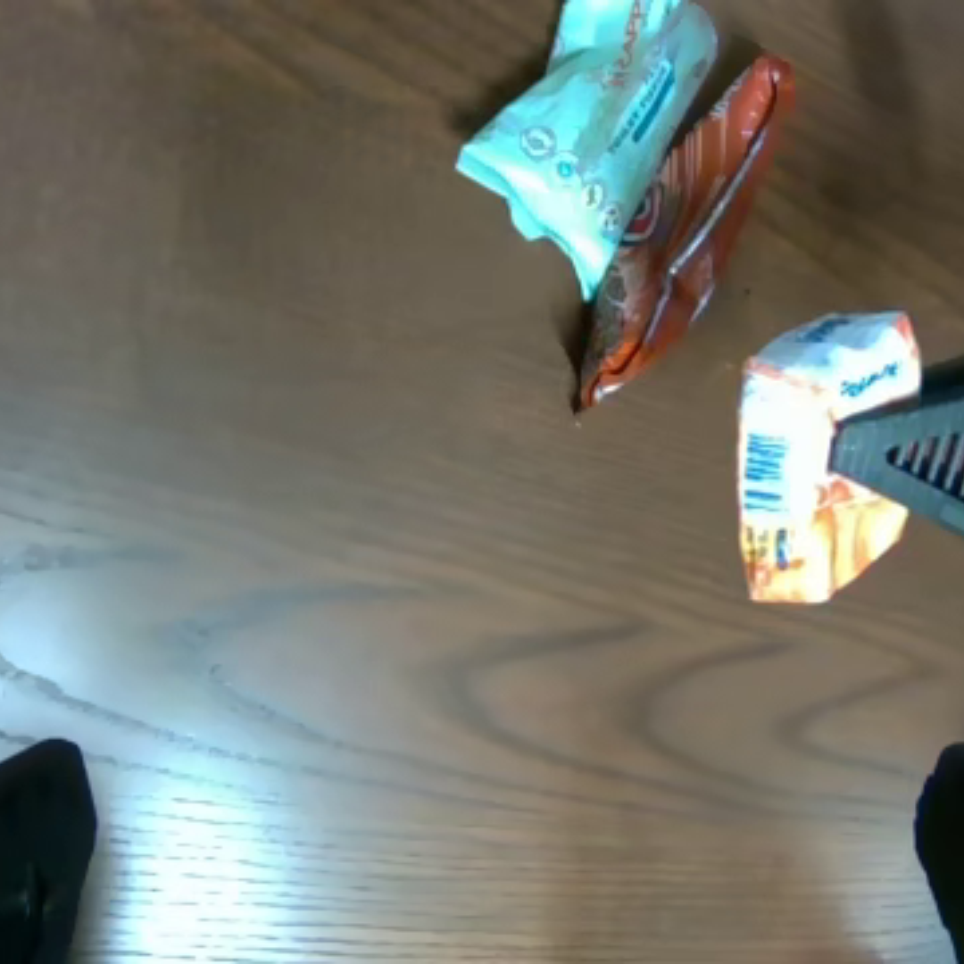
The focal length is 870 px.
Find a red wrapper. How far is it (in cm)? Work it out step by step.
Pixel: (684, 231)
Edge pixels: (610, 391), (762, 57)
Size in pixels = sqrt((762 - 610)^2 + (391 - 57)^2) = 367 px
True size ≈ 14.7 cm
Distance from the camera = focal length * true size / size in pixels = 870 * 14.7 / 367 = 34.8 cm
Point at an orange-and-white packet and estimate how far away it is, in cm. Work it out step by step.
Pixel: (836, 365)
Edge pixels: (830, 317), (830, 598)
Size in pixels = 598 - 317 = 281 px
True size ≈ 8.0 cm
Distance from the camera = focal length * true size / size in pixels = 870 * 8.0 / 281 = 24.8 cm
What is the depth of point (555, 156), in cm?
33.5
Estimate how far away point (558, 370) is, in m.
0.384
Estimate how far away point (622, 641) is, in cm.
41.3
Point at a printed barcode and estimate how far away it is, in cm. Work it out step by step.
Pixel: (767, 445)
Edge pixels: (762, 511), (766, 436)
Size in pixels = sqrt((766 - 762)^2 + (511 - 436)^2) = 75 px
True size ≈ 2.1 cm
Distance from the camera = focal length * true size / size in pixels = 870 * 2.1 / 75 = 24.4 cm
